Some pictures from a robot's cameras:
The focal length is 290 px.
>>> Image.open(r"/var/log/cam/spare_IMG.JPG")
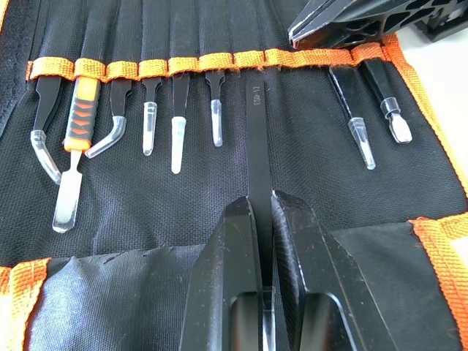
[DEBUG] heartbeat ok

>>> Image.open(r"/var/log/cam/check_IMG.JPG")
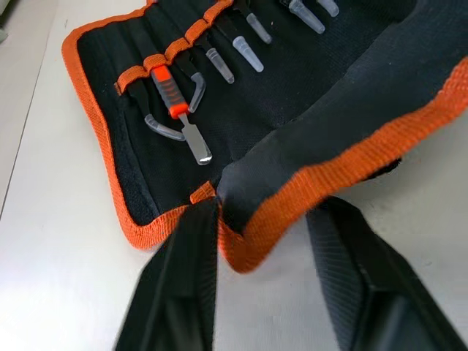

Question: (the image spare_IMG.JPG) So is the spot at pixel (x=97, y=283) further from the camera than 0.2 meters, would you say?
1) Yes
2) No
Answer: 2

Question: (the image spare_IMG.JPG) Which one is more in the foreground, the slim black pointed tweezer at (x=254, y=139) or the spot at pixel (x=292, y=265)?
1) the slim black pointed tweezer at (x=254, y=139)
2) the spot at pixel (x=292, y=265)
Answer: 2

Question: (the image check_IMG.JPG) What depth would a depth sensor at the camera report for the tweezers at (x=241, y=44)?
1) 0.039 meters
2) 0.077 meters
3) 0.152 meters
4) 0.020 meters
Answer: 3

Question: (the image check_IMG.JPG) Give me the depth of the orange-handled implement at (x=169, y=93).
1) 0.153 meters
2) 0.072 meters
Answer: 1

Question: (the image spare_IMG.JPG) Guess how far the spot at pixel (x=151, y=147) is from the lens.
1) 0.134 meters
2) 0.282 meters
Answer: 1

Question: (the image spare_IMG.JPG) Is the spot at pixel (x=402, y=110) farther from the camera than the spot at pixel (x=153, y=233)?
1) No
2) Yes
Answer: 2

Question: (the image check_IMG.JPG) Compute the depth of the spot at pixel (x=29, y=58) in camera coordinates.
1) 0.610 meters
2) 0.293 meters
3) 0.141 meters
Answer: 2

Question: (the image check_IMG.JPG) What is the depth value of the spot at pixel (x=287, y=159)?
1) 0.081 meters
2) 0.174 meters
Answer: 1

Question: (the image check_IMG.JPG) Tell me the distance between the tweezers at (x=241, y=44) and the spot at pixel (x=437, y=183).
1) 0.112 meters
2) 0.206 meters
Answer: 1

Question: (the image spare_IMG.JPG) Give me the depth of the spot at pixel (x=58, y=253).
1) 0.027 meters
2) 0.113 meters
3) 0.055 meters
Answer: 2

